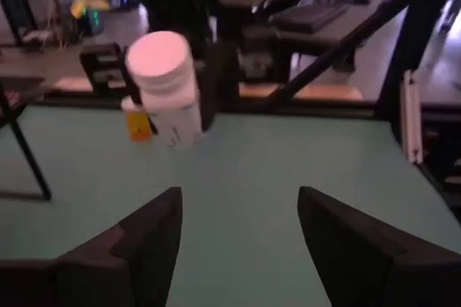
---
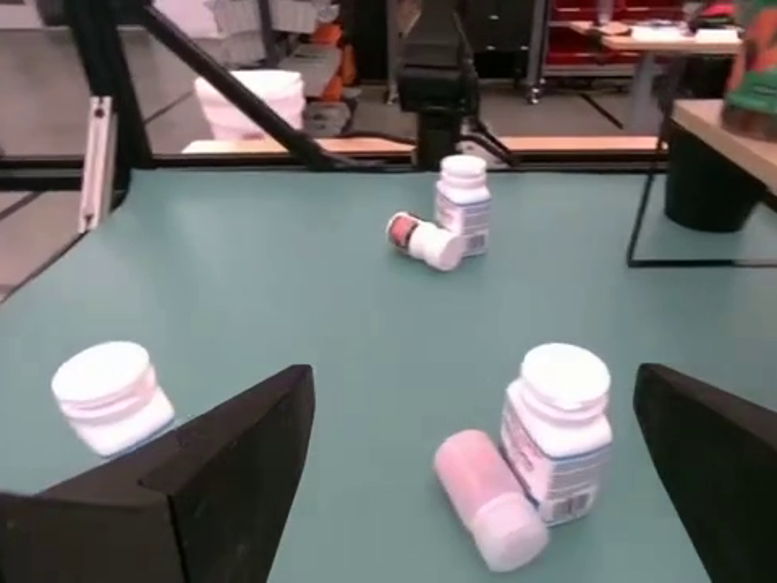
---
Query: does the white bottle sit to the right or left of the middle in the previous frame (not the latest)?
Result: left
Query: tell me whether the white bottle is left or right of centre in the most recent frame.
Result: right
